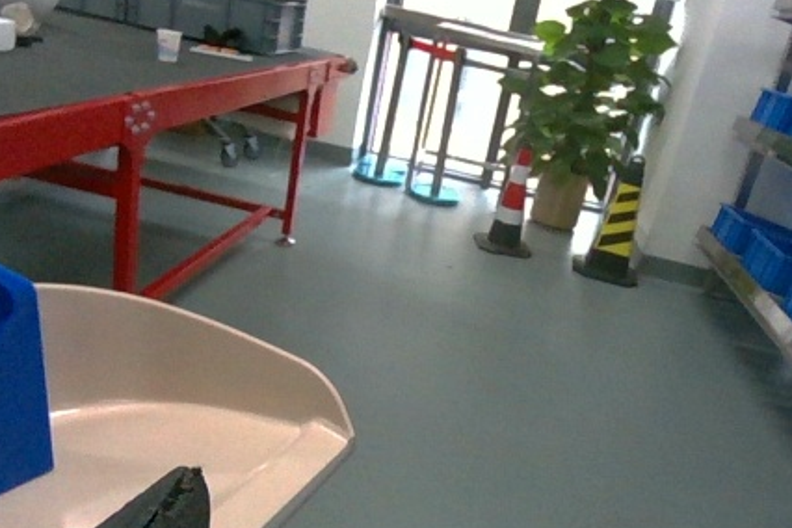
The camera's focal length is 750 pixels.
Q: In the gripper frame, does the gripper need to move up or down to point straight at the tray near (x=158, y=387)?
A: Down.
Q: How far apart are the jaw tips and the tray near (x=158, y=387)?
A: 11.5 inches.
